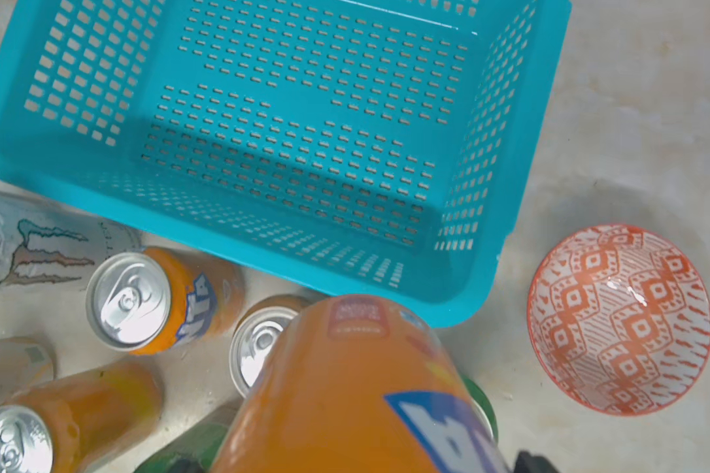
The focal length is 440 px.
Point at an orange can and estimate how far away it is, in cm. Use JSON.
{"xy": [66, 426], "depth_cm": 27.0}
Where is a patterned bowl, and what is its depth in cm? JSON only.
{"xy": [620, 317], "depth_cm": 32.8}
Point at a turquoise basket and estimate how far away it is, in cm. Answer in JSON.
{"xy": [275, 66], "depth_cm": 38.8}
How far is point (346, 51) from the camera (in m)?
0.39
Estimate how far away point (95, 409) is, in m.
0.29
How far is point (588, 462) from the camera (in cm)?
33.1
